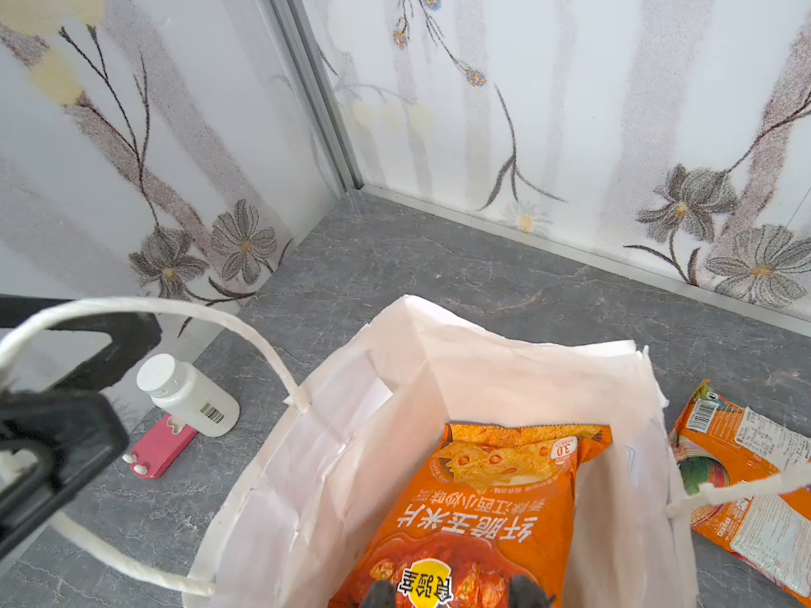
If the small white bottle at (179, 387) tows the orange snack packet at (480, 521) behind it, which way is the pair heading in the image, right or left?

left

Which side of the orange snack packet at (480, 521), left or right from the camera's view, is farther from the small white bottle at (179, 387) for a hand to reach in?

right

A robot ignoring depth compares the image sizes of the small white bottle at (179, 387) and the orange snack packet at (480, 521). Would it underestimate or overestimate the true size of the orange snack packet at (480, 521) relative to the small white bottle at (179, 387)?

overestimate

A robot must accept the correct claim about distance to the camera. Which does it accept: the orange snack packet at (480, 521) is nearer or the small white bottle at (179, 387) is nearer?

the orange snack packet is nearer

